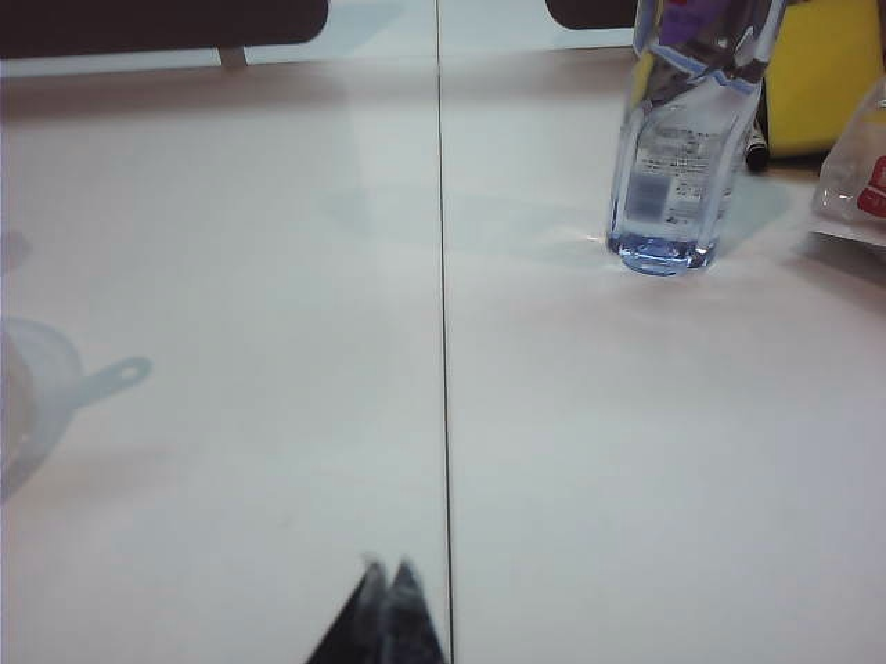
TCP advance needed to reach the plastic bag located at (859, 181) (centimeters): 27.0
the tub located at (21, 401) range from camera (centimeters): 28.7
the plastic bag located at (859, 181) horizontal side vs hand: right
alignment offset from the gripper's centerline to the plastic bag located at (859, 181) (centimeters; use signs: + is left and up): (-22.0, -2.7)
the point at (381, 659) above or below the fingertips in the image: below
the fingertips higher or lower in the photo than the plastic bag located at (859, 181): lower
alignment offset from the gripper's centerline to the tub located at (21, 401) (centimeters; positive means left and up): (+18.9, -9.6)
